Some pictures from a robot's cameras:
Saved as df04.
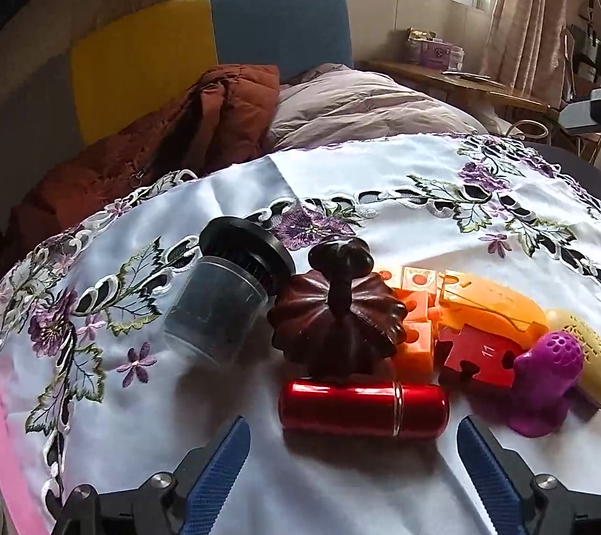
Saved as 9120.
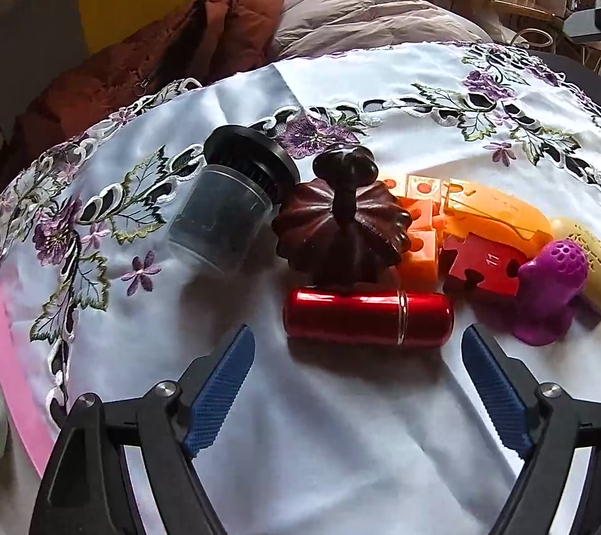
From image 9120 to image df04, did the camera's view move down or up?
up
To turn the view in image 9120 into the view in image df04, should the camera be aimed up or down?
up
